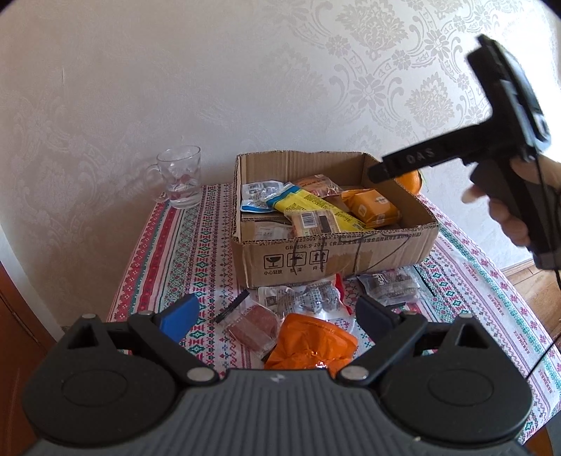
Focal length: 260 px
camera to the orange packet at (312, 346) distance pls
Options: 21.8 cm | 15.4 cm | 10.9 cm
21.8 cm
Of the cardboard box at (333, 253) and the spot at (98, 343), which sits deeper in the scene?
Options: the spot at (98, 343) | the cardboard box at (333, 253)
the cardboard box at (333, 253)
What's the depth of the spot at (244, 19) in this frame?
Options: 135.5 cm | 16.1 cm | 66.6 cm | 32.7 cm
32.7 cm
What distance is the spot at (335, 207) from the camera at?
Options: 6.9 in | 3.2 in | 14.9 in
14.9 in
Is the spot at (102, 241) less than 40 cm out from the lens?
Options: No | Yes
No
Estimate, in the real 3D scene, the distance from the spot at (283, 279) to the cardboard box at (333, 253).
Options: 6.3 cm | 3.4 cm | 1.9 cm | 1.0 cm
6.3 cm
